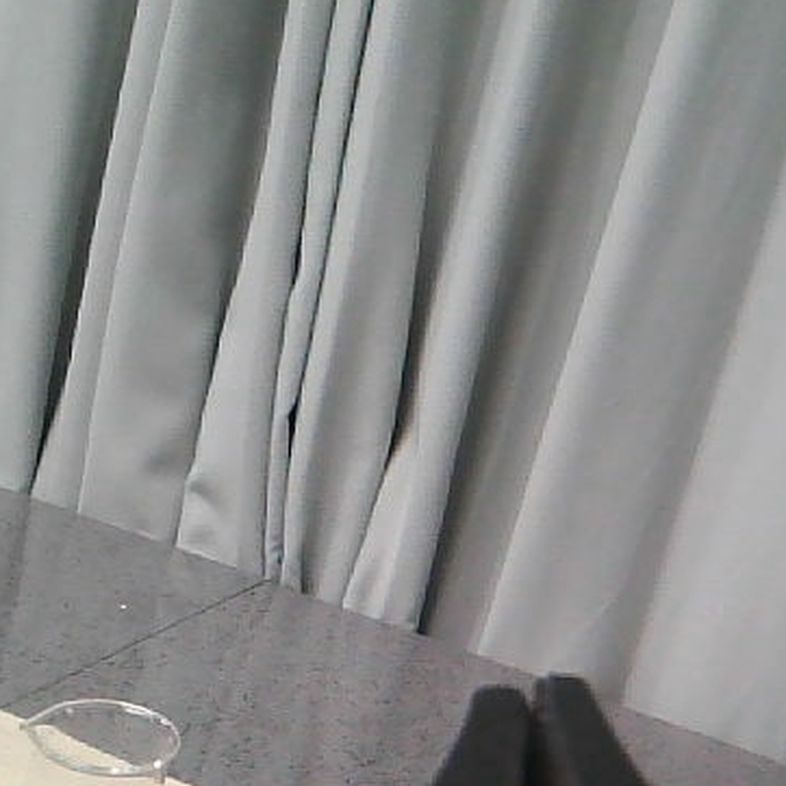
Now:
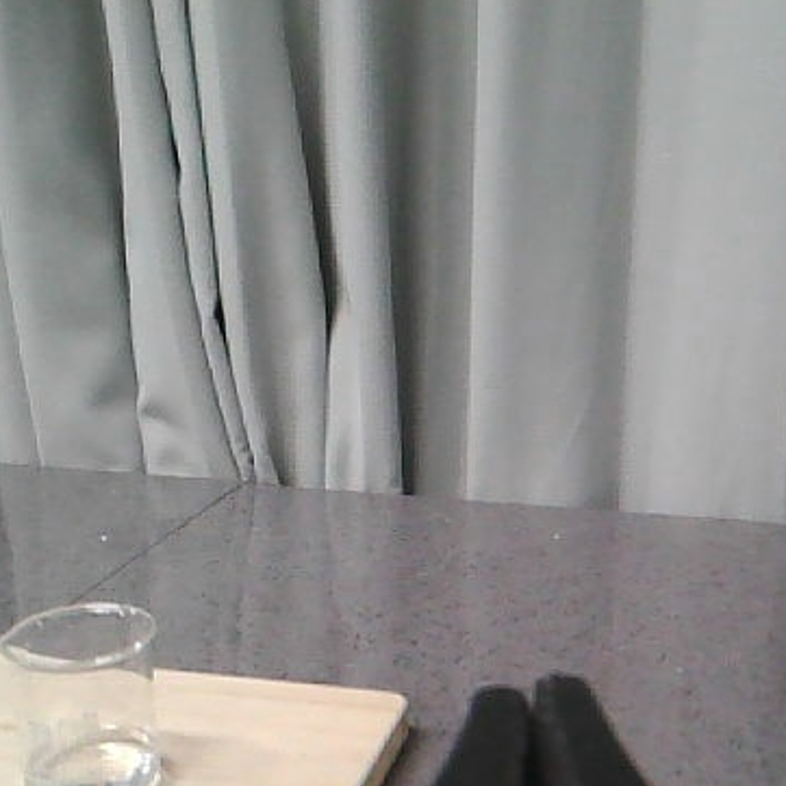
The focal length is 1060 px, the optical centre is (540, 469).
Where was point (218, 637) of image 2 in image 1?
[213, 746]
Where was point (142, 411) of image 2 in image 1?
[189, 485]
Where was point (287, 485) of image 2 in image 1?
[307, 594]
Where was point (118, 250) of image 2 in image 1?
[214, 332]
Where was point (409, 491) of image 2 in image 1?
[423, 631]
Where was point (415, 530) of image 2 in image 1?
[421, 675]
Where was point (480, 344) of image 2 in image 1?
[531, 509]
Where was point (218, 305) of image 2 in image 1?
[294, 408]
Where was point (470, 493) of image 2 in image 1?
[482, 649]
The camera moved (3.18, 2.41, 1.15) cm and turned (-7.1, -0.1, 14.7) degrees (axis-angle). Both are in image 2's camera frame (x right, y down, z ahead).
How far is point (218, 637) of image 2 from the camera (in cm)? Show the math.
In image 1: (213, 746)
Lens distortion: small
Corrected for the turn = (213, 746) rotated by (7.1, 0.1, -14.7) degrees = (286, 681)
Shift in x = 286 - 218 = 68 px
Pixels from centre = 286 - 540 = -254 px
Depth = (focal length × move right - pixels from centre × move ahead) / shift = (1060 × 3.18 - (-254) × 1.15) / 68 = (3370.8 - (-292.1)) / 68 = 3662.9 / 68 = 53.9 cm
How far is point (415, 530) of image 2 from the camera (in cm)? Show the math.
In image 1: (421, 675)
Lens distortion: small
Corrected for the turn = (421, 675) rotated by (7.1, 0.1, -14.7) degrees = (464, 565)
Shift in x = 464 - 415 = 49 px
Pixels from centre = 464 - 540 = -76 px
Depth = (focal length × move right - pixels from centre × move ahead) / shift = (1060 × 3.18 - (-76) × 1.15) / 49 = (3370.8 - (-87.4)) / 49 = 3458.2 / 49 = 70.6 cm
